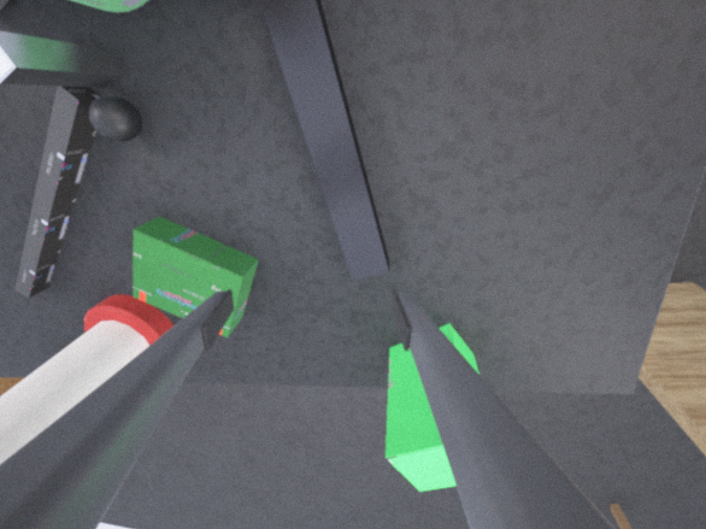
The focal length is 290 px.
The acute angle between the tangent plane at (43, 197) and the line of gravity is 90°.
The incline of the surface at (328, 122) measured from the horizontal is 0°.
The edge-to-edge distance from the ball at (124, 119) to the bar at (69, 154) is 0.3 inches.
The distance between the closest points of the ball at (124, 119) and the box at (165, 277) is 2.2 inches.
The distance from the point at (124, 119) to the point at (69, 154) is 2.4 inches.
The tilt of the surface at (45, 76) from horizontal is 90°.
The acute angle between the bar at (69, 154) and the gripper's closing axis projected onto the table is 51°.
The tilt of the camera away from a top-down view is 32°.
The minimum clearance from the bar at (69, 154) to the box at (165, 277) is 2.5 inches.
